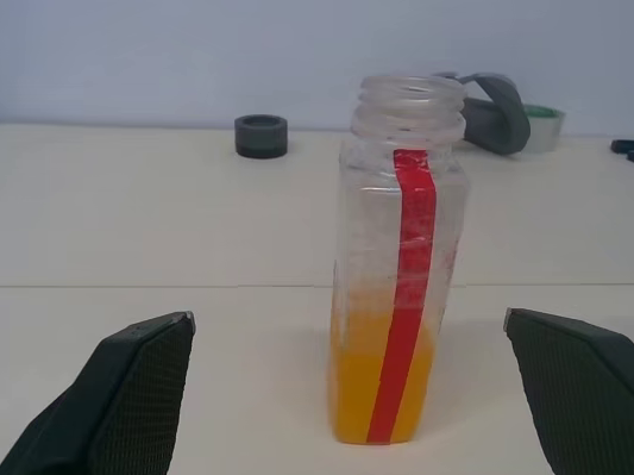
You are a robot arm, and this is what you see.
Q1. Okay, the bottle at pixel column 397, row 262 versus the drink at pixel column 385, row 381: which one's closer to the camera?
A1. The bottle

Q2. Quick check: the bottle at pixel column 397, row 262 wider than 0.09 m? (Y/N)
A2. N

